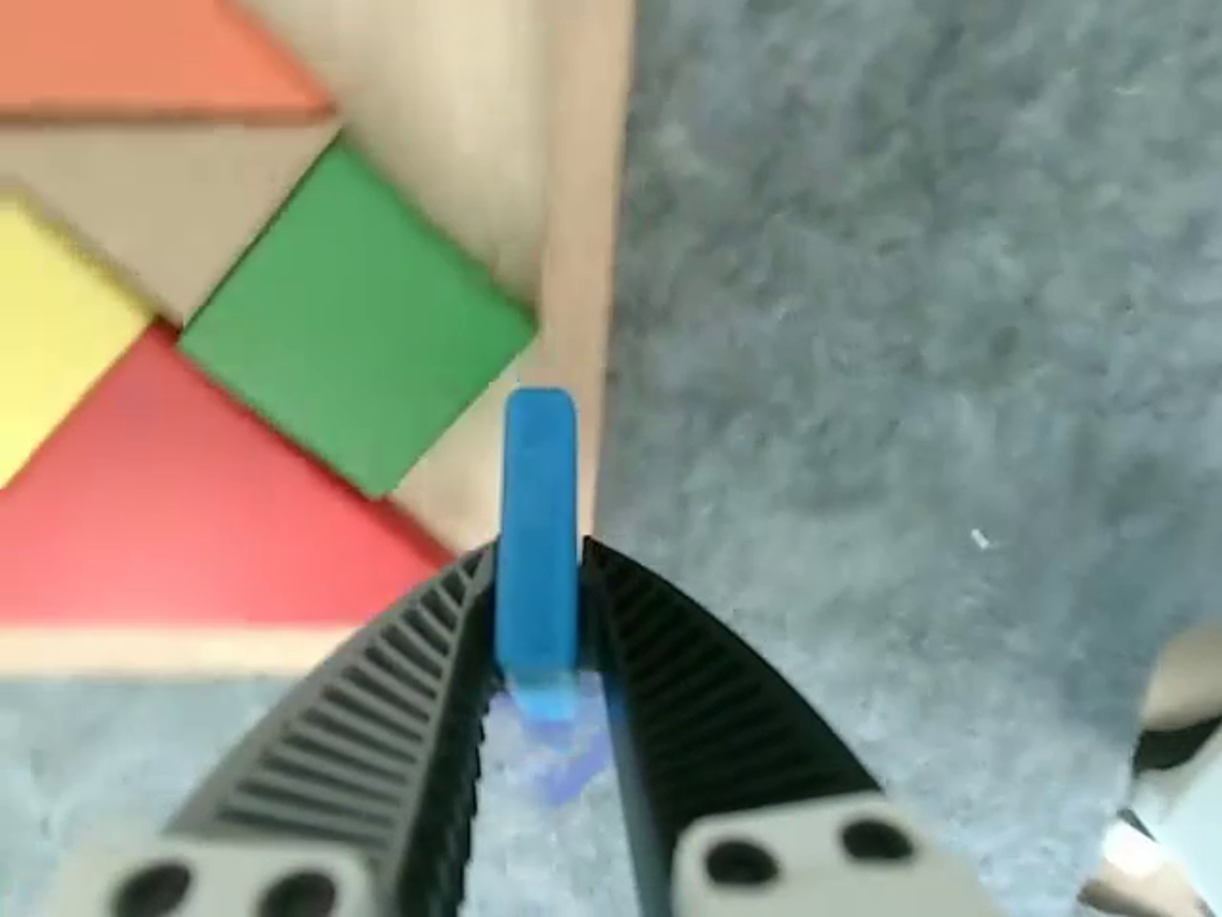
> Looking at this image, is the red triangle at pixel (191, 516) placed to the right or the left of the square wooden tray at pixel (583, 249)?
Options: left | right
left
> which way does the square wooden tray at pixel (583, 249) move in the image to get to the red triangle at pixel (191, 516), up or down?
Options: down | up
down
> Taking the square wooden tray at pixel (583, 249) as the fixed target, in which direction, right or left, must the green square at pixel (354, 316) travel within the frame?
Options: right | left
right
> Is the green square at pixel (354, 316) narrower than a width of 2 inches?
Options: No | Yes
Yes
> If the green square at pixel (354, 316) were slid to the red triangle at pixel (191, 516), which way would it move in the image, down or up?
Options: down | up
down
